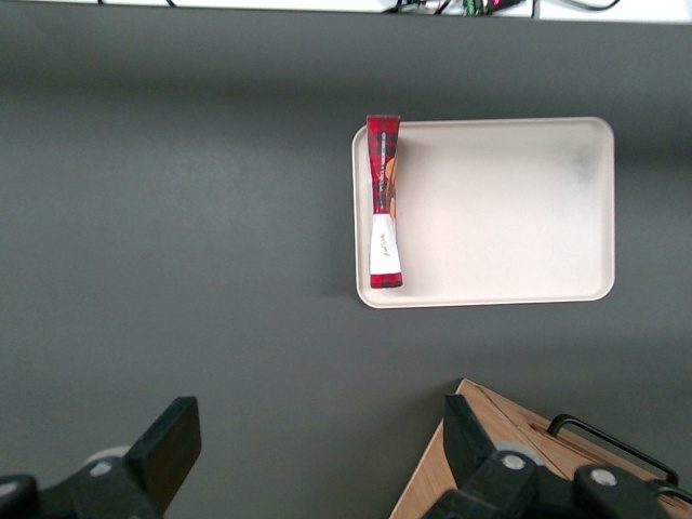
Q: What distance is the red cookie box located at column 384, row 205 from the camera at? Tell me briefly.
A: Around 50.1cm.
Q: If I'm looking through this camera, how far away is the cream-white tray located at column 508, row 205? Answer in a sentence.
A: I'd estimate 60.5cm.
Q: Camera-to-wooden two-drawer cabinet located at column 505, row 420 range? Answer in a sentence.
A: I'd say 46.8cm.
Q: The spot at column 491, row 250 is less than 140cm from camera, true? Answer yes or no.
A: Yes.
